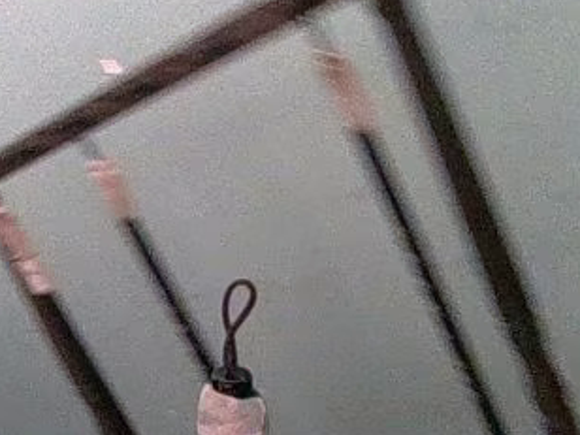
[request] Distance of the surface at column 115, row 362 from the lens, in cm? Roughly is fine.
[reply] 66
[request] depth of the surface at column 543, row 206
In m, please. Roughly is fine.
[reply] 0.41
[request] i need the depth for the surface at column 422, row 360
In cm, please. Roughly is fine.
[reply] 50
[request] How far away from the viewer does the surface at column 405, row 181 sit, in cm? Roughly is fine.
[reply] 44
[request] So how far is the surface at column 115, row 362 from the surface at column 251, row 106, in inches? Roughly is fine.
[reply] 12
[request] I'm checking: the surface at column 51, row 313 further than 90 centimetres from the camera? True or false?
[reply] false
